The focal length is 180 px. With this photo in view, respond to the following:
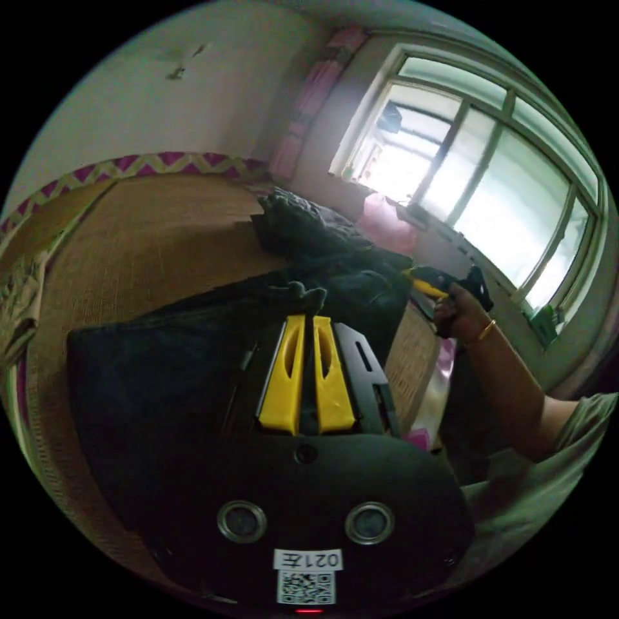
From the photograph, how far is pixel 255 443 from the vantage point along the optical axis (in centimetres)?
4.8

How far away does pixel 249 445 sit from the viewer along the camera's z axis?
0.155 ft

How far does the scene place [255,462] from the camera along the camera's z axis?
0.139ft

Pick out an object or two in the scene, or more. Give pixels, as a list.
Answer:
- pink plastic bag [387, 222]
- blue jeans [167, 360]
- window [477, 187]
- woven mat [155, 245]

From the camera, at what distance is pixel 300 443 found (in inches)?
1.92

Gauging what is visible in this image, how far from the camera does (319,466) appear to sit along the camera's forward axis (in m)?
0.042

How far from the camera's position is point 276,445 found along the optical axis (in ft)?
0.158
